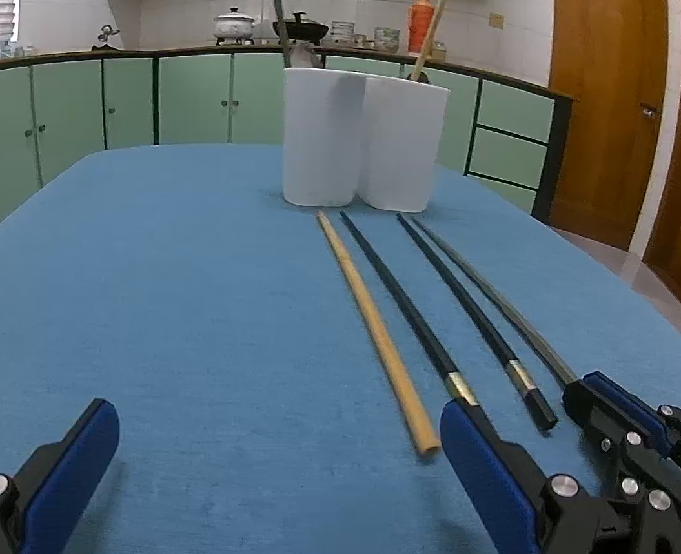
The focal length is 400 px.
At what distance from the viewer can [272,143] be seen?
1921 millimetres

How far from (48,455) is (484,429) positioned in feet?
0.36

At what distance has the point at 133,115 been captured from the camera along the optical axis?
1.75m

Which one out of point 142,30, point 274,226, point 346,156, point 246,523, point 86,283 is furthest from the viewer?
point 142,30

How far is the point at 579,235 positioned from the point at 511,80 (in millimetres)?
1280

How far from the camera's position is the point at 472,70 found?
1.57m

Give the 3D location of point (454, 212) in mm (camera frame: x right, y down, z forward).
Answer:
(119, -66, 398)

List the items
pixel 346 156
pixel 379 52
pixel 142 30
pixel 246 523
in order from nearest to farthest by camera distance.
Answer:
pixel 246 523 → pixel 346 156 → pixel 379 52 → pixel 142 30

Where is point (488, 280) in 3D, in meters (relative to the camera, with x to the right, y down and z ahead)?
(0.105, 0.002, 0.269)

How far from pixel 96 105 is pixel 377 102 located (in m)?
1.72

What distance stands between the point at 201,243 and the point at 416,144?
8.32 inches

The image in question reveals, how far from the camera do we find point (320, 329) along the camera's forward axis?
0.19 meters

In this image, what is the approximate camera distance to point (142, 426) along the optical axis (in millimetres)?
124

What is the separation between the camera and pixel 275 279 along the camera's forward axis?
0.757ft

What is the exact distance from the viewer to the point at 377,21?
200.4 cm

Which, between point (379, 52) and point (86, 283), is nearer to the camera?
point (86, 283)

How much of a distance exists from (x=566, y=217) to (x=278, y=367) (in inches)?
105.45

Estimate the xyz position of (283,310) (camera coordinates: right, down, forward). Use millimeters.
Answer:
(-29, 17, 203)

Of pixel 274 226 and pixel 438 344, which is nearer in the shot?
pixel 438 344

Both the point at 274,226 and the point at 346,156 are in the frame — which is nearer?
the point at 274,226

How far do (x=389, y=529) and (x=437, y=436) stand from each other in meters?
0.04

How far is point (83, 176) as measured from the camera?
39.4 centimetres

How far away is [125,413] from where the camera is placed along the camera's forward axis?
0.13 m
